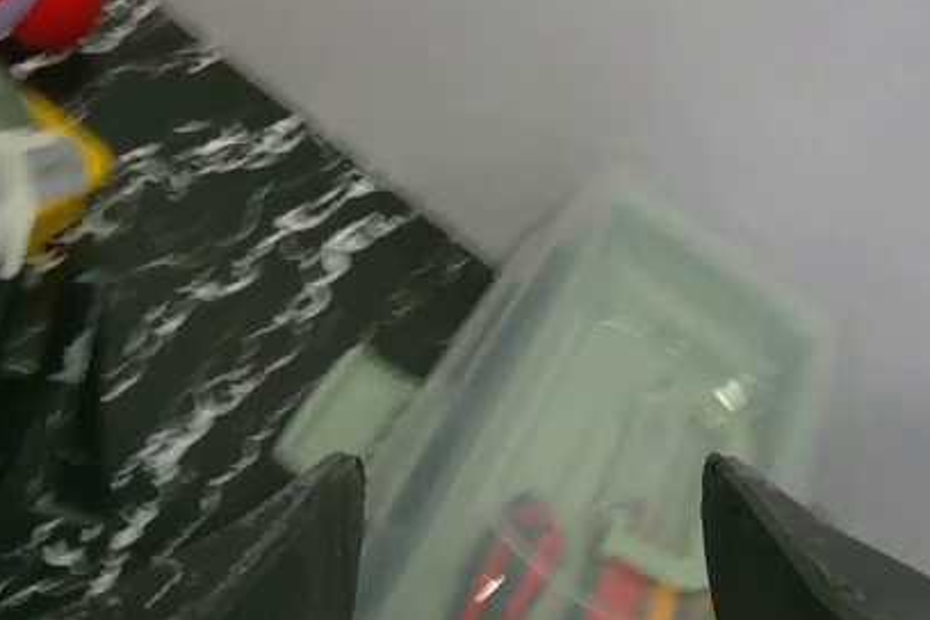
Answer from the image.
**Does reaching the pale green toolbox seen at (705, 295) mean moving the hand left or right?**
right

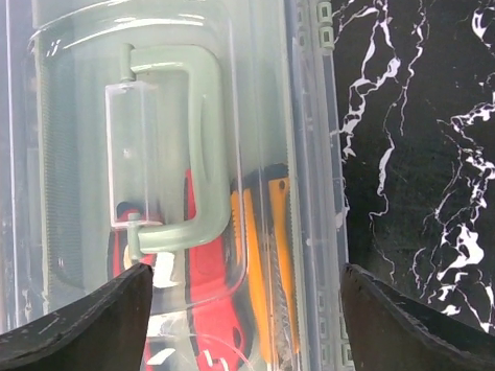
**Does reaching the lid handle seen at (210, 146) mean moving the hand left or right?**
left

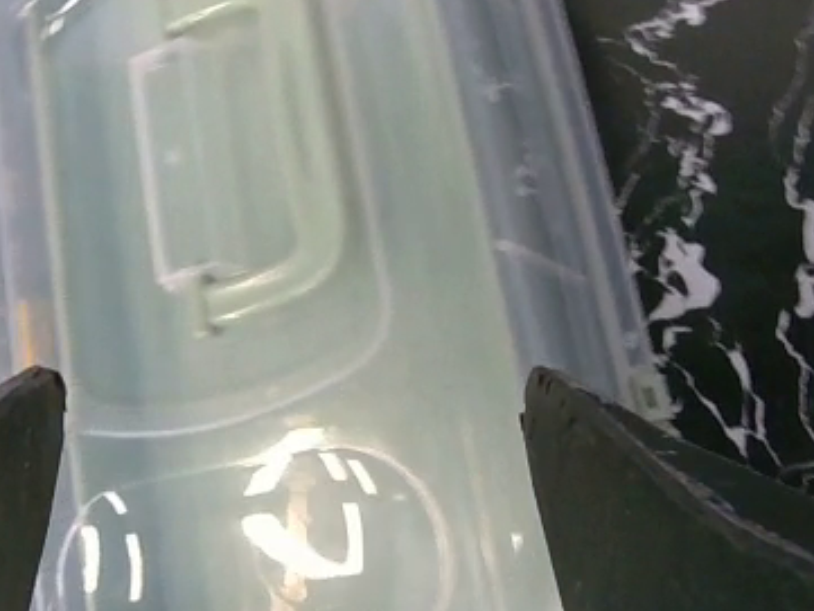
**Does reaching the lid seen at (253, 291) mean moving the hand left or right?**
left

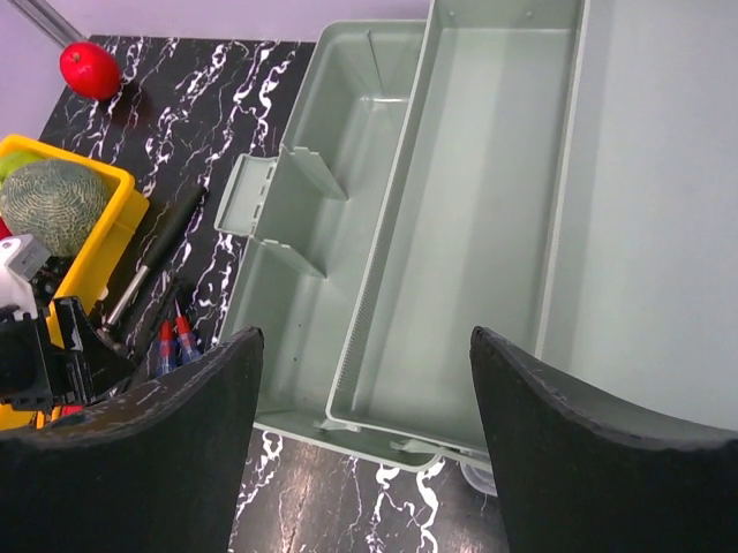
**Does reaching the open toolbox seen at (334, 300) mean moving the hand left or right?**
left

